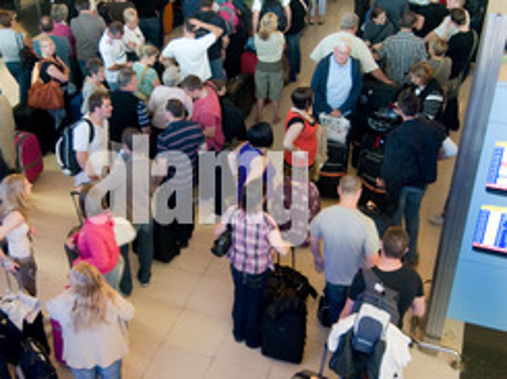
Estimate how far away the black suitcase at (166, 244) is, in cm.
585.5
